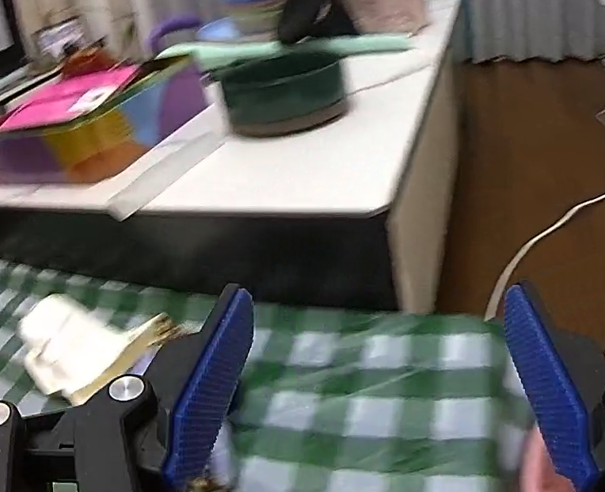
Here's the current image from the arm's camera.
i need the depth for the point at (13, 240)
=> Somewhere near 21.1 inches.
What's the spatial distance between the point at (116, 276) and the point at (566, 79)?
=> My estimate is 70.1 inches.
Okay, the point at (566, 79) versus the point at (165, 463): which one's closer to the camera?
=> Closer: the point at (165, 463)
Would you say the point at (398, 124) lies more than 30 inches from where the camera is? Answer yes or no.
=> No.
Checking: how far is the point at (266, 139) from my camera right now?
=> Maybe 18.9 inches.
Need depth of the point at (116, 276) from the camera.
=> Around 19.0 inches.
what's the real distance the point at (13, 240) to the point at (165, 463)
=> Best guess: 22.8 inches.
From where this photo was taken, how far away is the point at (58, 239)?
=> I'd say 19.3 inches.
